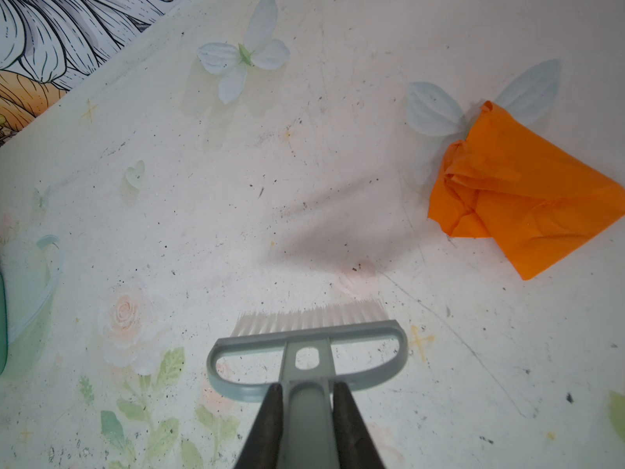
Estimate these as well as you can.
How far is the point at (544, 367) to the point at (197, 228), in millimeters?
Around 318 millimeters.

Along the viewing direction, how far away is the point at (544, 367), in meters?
The camera is 0.178 meters from the point at (544, 367).

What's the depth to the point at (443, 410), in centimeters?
The point at (443, 410) sits about 19.3 centimeters away.

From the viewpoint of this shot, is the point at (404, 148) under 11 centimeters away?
Nope.

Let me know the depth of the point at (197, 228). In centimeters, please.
Roughly 28.6 centimeters from the viewpoint.

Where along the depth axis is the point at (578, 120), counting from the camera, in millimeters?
It's 189 millimeters away.

